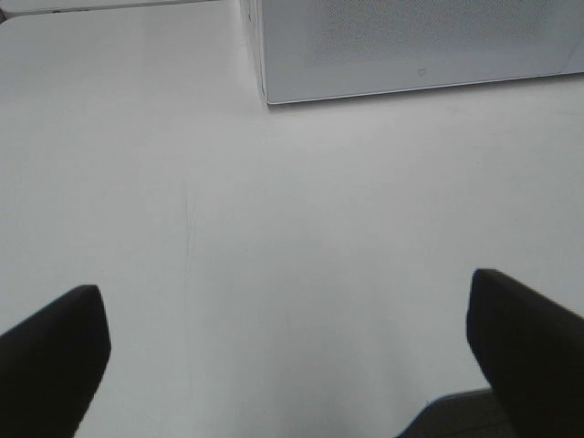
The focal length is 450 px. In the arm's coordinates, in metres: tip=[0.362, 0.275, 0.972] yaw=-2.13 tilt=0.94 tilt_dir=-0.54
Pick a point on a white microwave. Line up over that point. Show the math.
White microwave: at (411, 46)
Going straight down, the gripper lands at: (288, 430)
Error right in the image: about 0.129 m
Error up in the image: about 0.363 m
Image right, in the arm's axes = (cos(yaw), sin(yaw)) = (cos(-2.13), sin(-2.13)) = (-0.531, -0.848)
Image up, in the arm's axes = (-sin(yaw), cos(yaw)) = (0.848, -0.531)
Move = error right * image right + error up * image up = 0.129 * (-0.531, -0.848) + 0.363 * (0.848, -0.531) = (0.239, -0.302) m
Target = tip + move = (0.362, 0.275) + (0.239, -0.302) = (0.601, -0.027) m
Length of the move = sqrt(0.239^2 + (-0.302)^2) = 0.385 m
Lined up before the move (within 0.02 m)? 0.385 >= 0.02, so no
